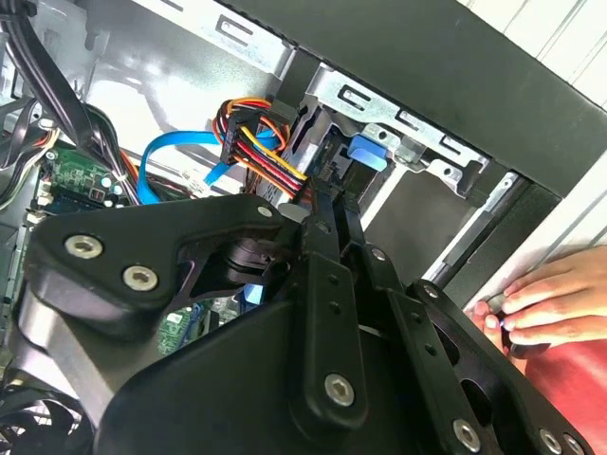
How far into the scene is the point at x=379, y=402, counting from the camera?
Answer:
7.6 centimeters.
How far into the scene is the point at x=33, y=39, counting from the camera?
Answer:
15.4 centimeters.
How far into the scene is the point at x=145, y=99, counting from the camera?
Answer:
29.0 centimeters.
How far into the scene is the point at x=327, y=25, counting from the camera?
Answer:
12.0 centimeters.
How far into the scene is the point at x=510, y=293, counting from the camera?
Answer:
42.4 centimeters.
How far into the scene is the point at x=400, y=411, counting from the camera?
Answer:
7.6 centimeters.
